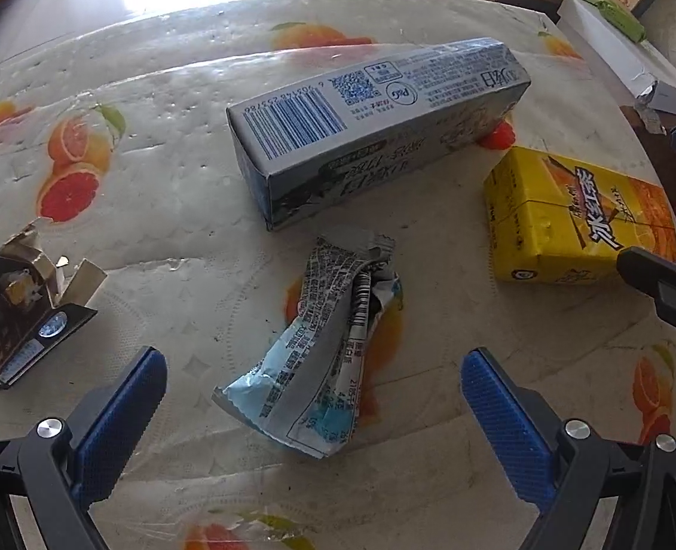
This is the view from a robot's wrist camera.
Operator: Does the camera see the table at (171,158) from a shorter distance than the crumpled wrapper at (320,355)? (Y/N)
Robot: N
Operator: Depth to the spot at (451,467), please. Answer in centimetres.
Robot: 13.8 cm
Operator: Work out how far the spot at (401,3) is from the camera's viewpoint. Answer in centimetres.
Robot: 23.2 cm
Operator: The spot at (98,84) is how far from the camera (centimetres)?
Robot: 17.5 cm
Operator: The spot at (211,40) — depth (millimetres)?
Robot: 195 mm
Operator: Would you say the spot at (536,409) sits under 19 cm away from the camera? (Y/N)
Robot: Y
